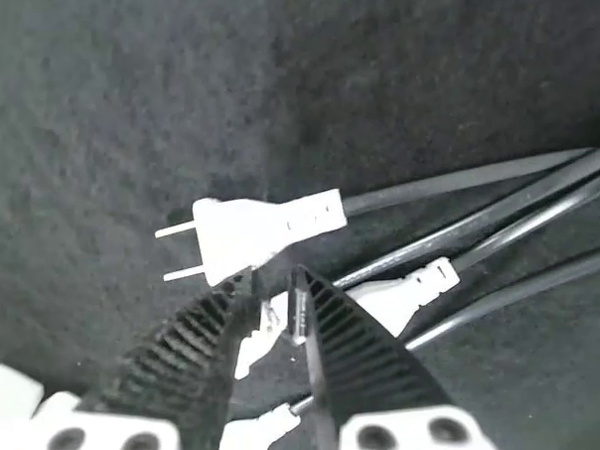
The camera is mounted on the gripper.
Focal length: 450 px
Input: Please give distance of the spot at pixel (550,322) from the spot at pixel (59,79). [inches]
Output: 6.4 inches
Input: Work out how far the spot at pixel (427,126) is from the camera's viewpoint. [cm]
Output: 11.7 centimeters
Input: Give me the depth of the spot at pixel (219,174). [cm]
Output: 12.5 centimeters
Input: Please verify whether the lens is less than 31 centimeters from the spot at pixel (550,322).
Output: yes
